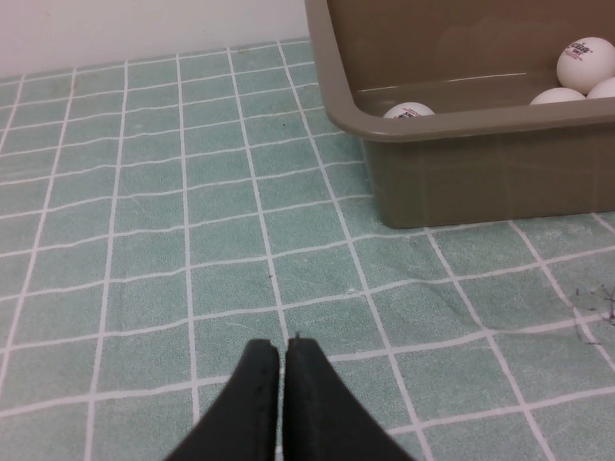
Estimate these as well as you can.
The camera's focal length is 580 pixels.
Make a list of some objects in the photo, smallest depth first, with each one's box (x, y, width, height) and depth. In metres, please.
white ping pong ball: [384, 102, 50, 16], 0.366 m
white ping pong ball: [530, 88, 56, 17], 0.384 m

